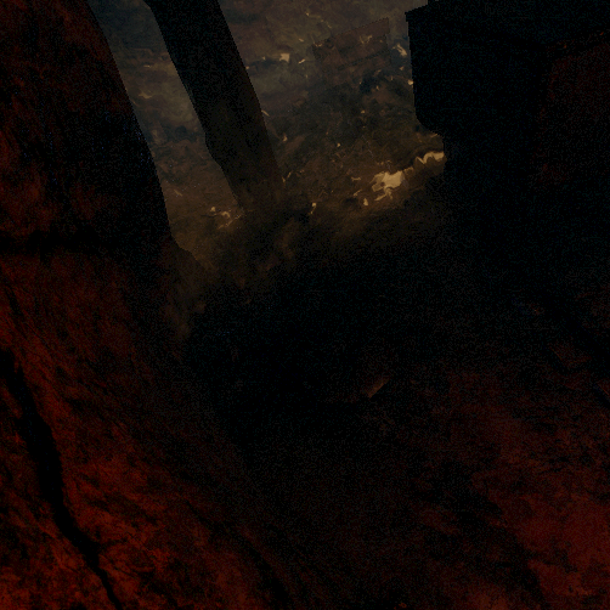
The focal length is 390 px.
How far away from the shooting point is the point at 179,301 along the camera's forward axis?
10.9ft

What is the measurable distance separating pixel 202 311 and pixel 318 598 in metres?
2.56

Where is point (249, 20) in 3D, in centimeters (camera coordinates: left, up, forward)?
(99, 527, 726)

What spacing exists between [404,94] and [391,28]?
141 inches

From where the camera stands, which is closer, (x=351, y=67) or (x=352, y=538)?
(x=352, y=538)

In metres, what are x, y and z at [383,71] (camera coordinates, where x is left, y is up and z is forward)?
(-1.44, 4.23, 6.94)

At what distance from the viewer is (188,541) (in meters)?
1.13

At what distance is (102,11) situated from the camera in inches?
259

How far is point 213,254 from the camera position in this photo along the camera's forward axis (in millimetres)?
4149

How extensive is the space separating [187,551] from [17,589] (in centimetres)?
46

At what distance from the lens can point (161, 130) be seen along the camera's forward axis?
762 cm

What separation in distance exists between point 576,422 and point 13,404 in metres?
2.38

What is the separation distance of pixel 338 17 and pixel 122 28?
3798 millimetres

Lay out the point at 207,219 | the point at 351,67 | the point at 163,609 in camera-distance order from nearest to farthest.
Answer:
the point at 163,609 < the point at 207,219 < the point at 351,67

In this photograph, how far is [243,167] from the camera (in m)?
3.72

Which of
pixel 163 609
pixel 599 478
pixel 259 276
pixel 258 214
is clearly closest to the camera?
pixel 163 609

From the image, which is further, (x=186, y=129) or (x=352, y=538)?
(x=186, y=129)

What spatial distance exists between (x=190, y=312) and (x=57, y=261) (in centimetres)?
189

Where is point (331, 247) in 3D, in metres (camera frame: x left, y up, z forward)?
(-0.25, 0.53, 3.52)

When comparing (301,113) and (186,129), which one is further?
(186,129)

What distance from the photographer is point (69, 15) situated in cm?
181

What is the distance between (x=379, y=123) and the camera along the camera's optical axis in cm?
502

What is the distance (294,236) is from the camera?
3984 mm
